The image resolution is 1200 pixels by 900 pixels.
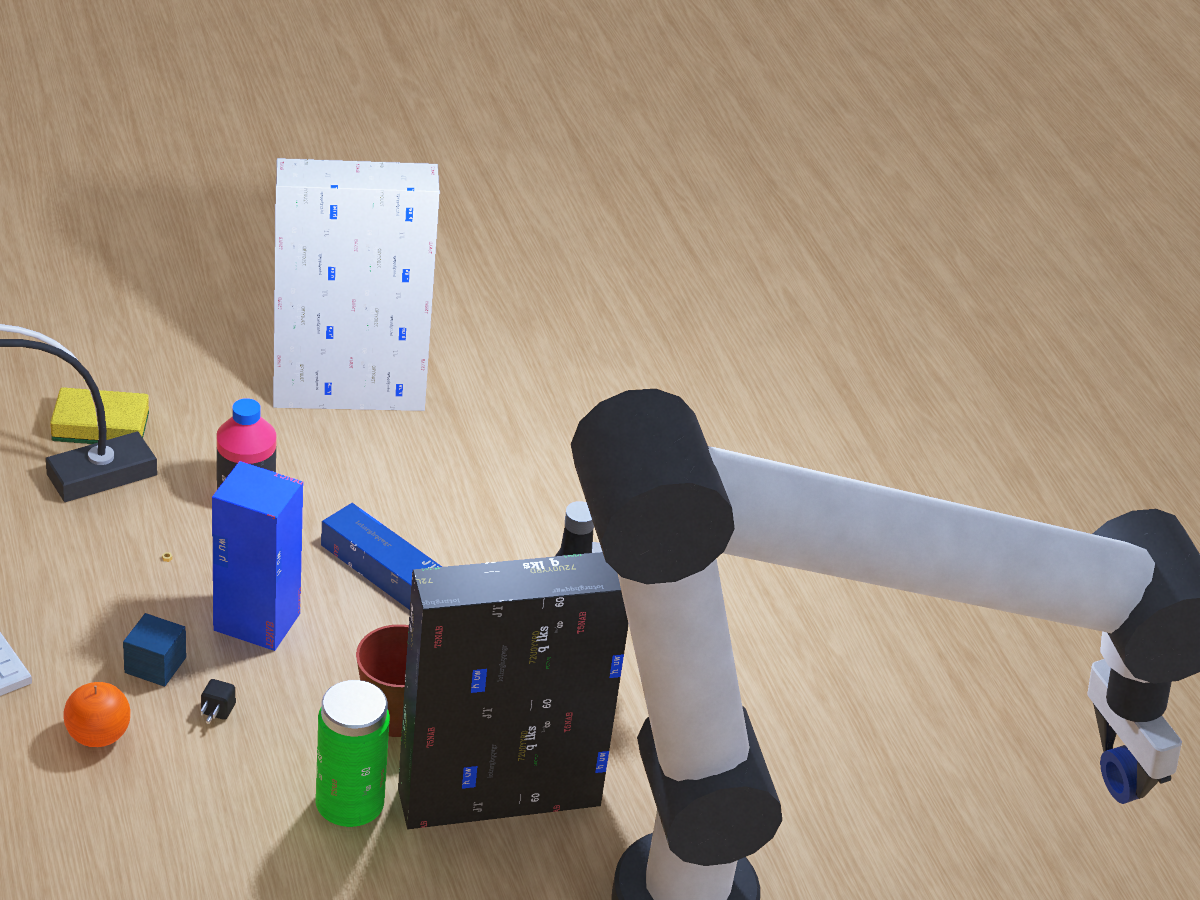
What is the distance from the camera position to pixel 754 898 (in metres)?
2.127

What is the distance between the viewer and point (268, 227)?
2937mm

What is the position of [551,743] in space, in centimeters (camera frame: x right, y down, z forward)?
(-4.6, 28.0, 216.0)

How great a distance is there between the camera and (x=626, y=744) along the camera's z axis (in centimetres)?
230.7

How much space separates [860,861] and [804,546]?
529mm

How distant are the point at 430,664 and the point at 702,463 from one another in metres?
0.424

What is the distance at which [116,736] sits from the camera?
221.3cm

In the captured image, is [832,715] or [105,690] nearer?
[105,690]

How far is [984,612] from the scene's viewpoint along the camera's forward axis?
8.245ft

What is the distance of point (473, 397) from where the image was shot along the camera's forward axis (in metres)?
2.712

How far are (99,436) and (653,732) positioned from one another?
2.736 ft

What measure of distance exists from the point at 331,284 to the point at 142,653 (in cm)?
50.0

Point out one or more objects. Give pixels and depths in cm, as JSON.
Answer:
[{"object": "jar", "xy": [352, 753], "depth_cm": 211.4}, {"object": "plug", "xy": [218, 700], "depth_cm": 225.8}]

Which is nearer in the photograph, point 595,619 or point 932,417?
point 595,619

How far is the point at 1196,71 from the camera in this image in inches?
138.03

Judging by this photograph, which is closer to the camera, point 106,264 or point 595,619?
point 595,619

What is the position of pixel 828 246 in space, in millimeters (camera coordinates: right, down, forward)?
(306, -273, 3034)

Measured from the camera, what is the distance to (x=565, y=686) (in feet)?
6.930
